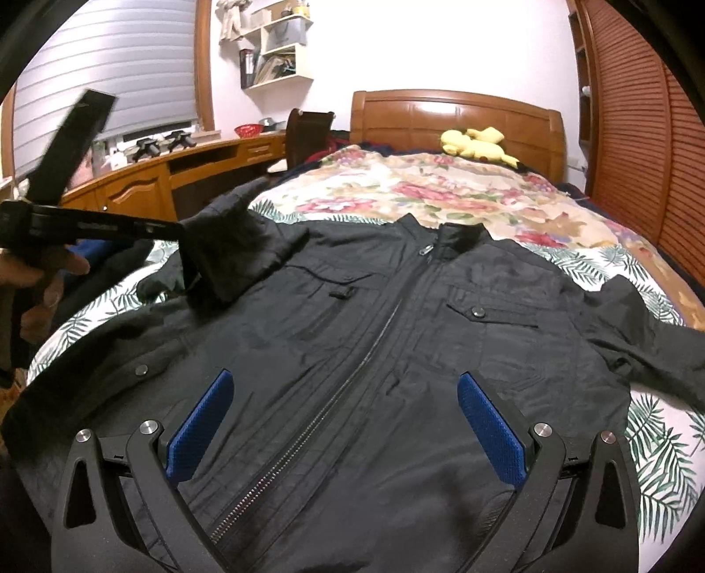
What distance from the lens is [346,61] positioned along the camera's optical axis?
1457 mm

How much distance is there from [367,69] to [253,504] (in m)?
2.18

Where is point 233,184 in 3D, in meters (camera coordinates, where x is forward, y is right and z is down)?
(1.493, -0.692, -0.667)

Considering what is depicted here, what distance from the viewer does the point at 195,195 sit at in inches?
49.53

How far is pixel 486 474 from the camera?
11.8 cm

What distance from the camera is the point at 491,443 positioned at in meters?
0.07

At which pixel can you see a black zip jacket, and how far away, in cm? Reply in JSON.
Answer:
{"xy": [397, 335], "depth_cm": 25.4}

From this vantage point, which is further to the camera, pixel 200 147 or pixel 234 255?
pixel 200 147

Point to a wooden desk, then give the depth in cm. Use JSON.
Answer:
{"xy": [176, 172], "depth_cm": 107.4}

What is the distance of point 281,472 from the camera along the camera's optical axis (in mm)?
133

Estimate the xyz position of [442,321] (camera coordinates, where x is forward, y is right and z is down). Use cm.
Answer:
(26.3, 9.9, 2.9)

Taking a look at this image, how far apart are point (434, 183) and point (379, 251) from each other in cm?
75.2

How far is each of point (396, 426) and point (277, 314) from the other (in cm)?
17.2

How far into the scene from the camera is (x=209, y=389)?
3.50 inches

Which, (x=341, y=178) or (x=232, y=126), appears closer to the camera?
(x=341, y=178)

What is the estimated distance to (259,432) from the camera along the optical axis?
0.510 ft

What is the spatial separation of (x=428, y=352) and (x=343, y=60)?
7.074ft

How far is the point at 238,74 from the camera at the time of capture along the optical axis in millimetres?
1507

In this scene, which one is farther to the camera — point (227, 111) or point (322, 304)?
point (227, 111)
